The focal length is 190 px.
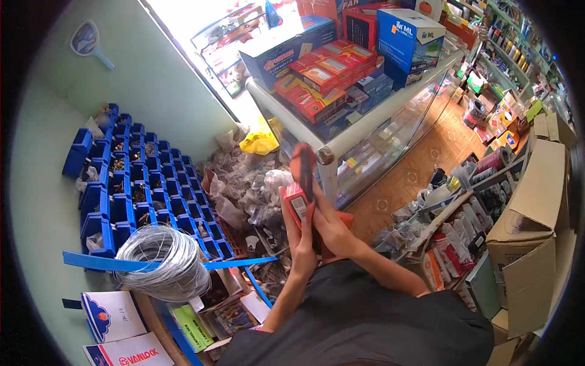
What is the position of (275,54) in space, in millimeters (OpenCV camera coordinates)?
(-49, -314, 361)

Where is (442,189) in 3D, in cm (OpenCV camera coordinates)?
(103.7, 2.2, 102.3)

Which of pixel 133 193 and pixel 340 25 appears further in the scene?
pixel 133 193

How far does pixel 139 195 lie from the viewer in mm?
730

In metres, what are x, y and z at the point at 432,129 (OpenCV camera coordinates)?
(1.350, -0.564, 1.432)

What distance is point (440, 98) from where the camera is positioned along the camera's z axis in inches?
55.76

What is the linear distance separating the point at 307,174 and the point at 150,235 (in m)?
0.441

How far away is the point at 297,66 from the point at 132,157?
1.108m

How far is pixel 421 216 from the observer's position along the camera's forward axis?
1133 mm

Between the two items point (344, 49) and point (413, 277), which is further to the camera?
point (344, 49)

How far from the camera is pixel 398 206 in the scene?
135.4 cm

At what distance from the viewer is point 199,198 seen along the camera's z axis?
4.225 feet

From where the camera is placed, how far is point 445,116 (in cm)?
143.2

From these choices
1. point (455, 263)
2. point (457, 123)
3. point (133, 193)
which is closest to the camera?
point (455, 263)

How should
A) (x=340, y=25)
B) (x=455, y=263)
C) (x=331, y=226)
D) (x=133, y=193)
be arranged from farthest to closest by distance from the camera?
(x=133, y=193) → (x=455, y=263) → (x=340, y=25) → (x=331, y=226)

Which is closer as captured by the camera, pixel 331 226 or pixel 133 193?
pixel 331 226

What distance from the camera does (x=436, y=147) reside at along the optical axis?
54.32 inches

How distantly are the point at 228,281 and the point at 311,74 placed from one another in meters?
0.767

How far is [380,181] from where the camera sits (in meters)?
1.480

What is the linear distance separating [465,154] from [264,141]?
190.6cm

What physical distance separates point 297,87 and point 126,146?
1.005m

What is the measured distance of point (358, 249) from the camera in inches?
12.07

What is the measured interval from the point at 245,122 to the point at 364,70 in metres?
1.553
